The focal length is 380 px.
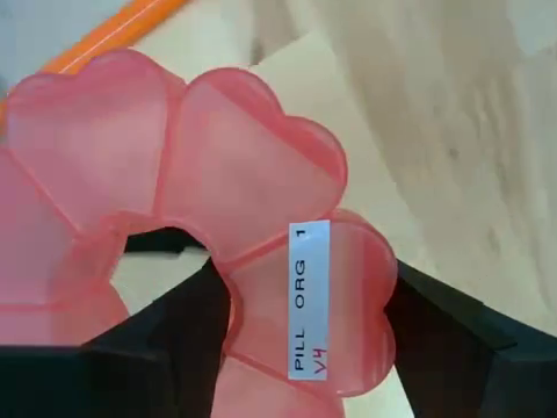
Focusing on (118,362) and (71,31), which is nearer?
(118,362)

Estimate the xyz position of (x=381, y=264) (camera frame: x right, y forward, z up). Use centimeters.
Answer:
(2.4, 8.9, -1.3)

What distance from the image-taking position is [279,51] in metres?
0.19

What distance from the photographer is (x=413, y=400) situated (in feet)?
0.25

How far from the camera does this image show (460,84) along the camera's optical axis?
187mm

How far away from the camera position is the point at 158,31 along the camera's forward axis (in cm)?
19.9

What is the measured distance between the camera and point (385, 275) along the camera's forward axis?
0.09 metres

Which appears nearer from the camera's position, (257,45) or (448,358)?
(448,358)

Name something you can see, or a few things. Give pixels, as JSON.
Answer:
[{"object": "white label", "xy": [306, 295]}, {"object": "pink pill organizer", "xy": [153, 199]}]

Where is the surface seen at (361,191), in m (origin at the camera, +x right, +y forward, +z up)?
(0.045, 0.206, 0.010)

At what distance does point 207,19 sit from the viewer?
0.20m

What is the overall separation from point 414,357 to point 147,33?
202 mm

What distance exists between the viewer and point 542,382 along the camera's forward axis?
0.149ft

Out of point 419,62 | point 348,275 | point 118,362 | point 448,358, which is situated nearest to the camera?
point 118,362

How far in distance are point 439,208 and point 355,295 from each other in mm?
131

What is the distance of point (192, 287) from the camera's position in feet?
0.27

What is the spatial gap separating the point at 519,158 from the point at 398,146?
5.8 centimetres

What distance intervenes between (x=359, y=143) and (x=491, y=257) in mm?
93
